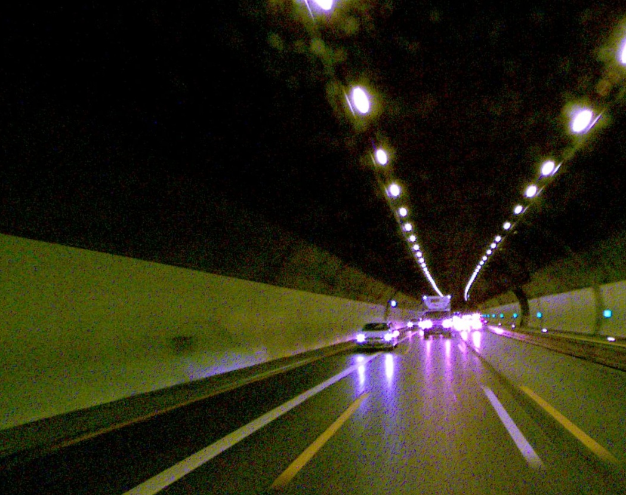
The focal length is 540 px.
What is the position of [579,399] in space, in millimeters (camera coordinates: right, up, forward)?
(5108, -2852, 9332)

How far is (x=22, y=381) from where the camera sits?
9885 mm

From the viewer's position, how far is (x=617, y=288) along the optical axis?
89.2ft

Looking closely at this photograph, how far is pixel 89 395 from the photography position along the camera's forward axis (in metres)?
11.3

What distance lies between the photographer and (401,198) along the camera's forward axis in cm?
2659

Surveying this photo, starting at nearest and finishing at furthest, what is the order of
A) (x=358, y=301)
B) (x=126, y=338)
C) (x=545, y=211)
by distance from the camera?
1. (x=126, y=338)
2. (x=545, y=211)
3. (x=358, y=301)

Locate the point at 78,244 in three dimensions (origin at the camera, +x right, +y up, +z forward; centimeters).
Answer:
(-402, -3, 1119)

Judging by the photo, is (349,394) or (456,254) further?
(456,254)

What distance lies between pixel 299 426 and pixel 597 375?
841 cm

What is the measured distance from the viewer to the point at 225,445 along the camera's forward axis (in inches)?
302

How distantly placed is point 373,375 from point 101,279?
24.3 ft

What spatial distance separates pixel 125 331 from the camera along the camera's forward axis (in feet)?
42.5

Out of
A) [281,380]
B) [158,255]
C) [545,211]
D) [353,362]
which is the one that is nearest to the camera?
[158,255]

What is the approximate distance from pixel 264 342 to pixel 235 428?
12.6 metres

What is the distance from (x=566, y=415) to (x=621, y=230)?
17.9 m

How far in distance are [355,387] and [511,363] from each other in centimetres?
691

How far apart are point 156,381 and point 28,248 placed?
15.4ft

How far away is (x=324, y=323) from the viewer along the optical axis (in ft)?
105

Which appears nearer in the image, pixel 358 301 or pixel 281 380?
pixel 281 380

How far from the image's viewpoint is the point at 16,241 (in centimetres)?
982

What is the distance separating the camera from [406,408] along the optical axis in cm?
950

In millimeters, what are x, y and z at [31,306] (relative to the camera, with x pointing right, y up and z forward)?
(-4479, -1057, 10360)

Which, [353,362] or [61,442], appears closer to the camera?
[61,442]
